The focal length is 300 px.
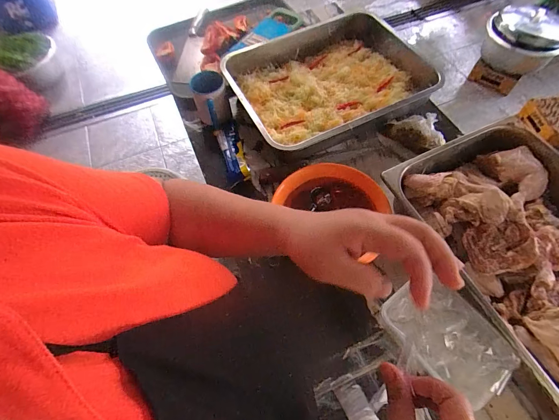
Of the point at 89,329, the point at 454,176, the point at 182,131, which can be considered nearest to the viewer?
the point at 89,329

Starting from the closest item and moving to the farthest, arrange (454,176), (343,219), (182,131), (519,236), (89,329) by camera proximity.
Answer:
(89,329) < (343,219) < (519,236) < (454,176) < (182,131)

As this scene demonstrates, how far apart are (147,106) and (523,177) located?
208.5 cm

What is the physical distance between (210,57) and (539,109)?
6.522ft

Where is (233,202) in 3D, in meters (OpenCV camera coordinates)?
(-0.050, -0.009, 0.333)

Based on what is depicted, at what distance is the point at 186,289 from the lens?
0.23 m

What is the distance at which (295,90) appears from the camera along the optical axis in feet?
2.48

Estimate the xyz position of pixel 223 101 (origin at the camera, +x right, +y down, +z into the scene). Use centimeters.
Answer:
(-15.6, -30.0, 83.8)

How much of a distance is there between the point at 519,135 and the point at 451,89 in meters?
1.77

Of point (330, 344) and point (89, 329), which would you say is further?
point (330, 344)

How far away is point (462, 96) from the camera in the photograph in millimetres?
2026

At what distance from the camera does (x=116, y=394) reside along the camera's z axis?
0.17m

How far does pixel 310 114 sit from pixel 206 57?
0.38 meters

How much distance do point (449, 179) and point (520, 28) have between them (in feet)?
6.64

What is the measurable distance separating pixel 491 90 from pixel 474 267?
2084 millimetres

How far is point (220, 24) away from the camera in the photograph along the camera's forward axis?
93.5cm

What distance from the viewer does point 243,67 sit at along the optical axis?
2.630 ft

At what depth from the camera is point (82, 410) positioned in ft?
0.45

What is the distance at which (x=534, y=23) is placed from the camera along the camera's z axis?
5.967ft

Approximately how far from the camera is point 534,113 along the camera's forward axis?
1807 mm

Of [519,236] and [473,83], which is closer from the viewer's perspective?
[519,236]

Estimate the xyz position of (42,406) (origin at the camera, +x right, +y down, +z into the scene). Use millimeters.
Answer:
(-102, 84, 130)

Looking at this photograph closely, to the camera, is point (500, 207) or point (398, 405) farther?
point (500, 207)
